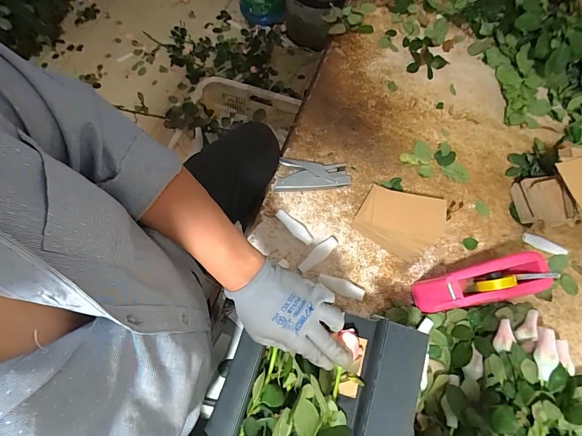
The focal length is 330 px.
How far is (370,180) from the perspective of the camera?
2.291 feet

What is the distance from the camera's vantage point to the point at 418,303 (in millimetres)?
601

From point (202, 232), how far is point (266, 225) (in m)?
0.278

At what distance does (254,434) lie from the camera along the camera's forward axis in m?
0.393

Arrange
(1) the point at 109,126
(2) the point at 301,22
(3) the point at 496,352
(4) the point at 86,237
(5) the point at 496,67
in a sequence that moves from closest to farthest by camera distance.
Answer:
(4) the point at 86,237
(1) the point at 109,126
(3) the point at 496,352
(5) the point at 496,67
(2) the point at 301,22

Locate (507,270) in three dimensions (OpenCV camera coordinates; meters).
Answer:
(0.372, 0.091, 0.558)

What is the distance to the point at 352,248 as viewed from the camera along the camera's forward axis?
650mm

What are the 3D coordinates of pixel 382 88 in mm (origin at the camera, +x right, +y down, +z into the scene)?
(215, -304, 779)

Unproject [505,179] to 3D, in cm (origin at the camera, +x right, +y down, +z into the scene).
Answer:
(46.4, -8.2, 70.7)

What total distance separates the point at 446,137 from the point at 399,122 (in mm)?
108

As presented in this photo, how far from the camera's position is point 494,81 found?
0.792 metres

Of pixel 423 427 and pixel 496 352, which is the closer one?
pixel 423 427

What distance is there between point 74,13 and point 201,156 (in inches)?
67.86

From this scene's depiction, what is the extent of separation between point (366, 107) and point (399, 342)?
53.0 cm

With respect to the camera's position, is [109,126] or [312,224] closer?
[109,126]

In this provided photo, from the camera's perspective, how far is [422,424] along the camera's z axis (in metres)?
0.493

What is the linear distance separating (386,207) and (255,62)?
128.0 cm

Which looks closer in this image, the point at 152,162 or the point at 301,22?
the point at 152,162

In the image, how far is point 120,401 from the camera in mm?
261

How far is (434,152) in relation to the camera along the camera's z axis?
0.721m

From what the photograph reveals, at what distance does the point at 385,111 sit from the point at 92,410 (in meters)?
0.736

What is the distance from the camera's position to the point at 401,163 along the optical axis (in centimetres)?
71.6

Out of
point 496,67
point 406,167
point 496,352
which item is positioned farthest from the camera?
point 496,67
